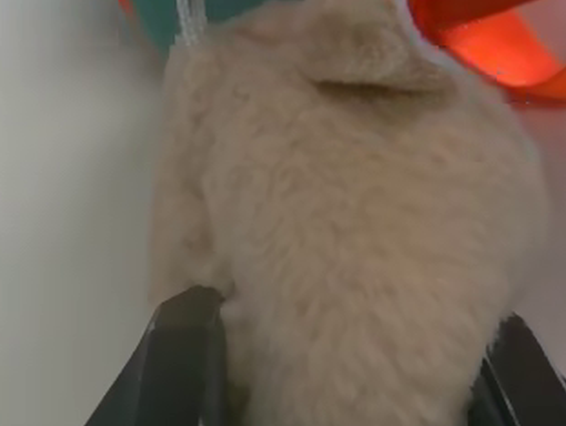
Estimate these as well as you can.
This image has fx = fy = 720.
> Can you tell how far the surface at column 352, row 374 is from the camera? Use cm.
About 7.0 cm
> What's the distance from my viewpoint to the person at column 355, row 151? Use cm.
Person not visible
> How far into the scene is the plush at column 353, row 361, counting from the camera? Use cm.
About 7.0 cm
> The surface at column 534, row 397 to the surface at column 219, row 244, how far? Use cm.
About 3.9 cm
